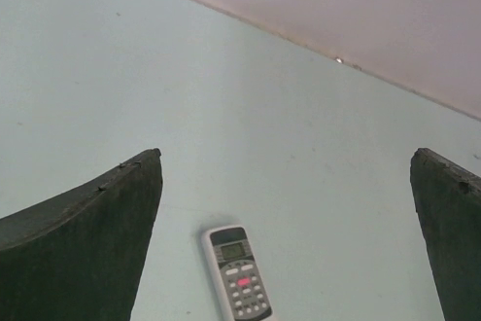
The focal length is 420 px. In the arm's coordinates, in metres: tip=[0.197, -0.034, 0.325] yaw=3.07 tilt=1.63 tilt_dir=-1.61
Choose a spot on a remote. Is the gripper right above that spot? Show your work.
Remote: at (250, 319)
Going straight down, the gripper lands: below the picture
Offset right in the picture ≈ 0.125 m
Offset up in the picture ≈ 0.050 m
Picture right, in the arm's axes = (cos(yaw), sin(yaw)) = (cos(3.07), sin(3.07)) = (-0.997, 0.072)
Picture up, in the arm's axes = (-sin(yaw), cos(yaw)) = (-0.072, -0.997)
Move = offset right · picture right + offset up · picture up = 0.125 · (-0.997, 0.072) + 0.050 · (-0.072, -0.997) = (-0.128, -0.041) m
Goal = tip + move = (0.197, -0.034) + (-0.128, -0.041) = (0.069, -0.075) m
Length of the move = √((-0.128)² + (-0.041)²) = 0.134 m
Lined up (within 0.02 m)? 0.134 ≥ 0.02, so no
